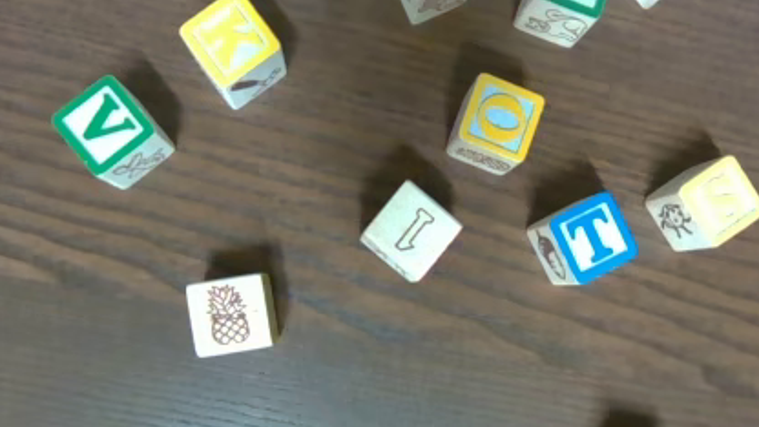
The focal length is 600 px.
After rotating the image 180 degrees, would the block at pixel (x=227, y=35) be shown higher than the cube at pixel (x=106, y=126)?
[a] no
[b] yes

a

Someone faces the lens and wants the cube at pixel (x=106, y=126). Starting from the block at pixel (x=227, y=35), which way should they reach, their right or left?
[a] left
[b] right

b

Looking at a see-through print of this image from the printed side, is the cube at pixel (x=106, y=126) to the right or left of the block at pixel (x=227, y=35)?
[a] left
[b] right

a

